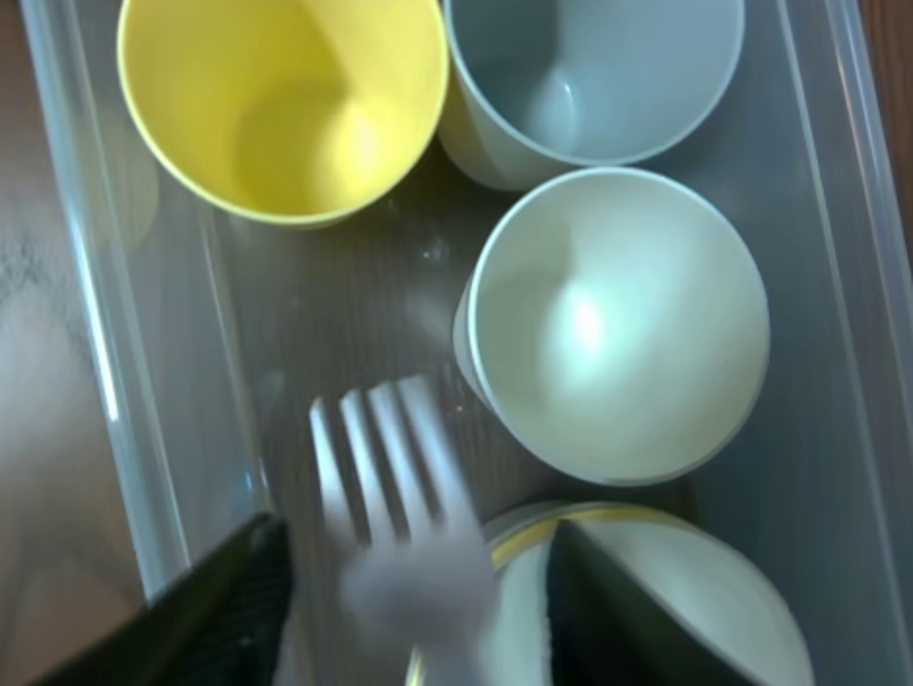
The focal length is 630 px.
<question>Using clock directions with 12 straight ahead, is the yellow cup at <284, 80> nearer 9 o'clock or 3 o'clock for someone behind the camera facing the same way?</question>
<answer>9 o'clock</answer>
<question>Which sideways error, left or right from the camera's view, does the gripper have when the yellow cup at <284, 80> is the reference?</question>
<answer>Right</answer>
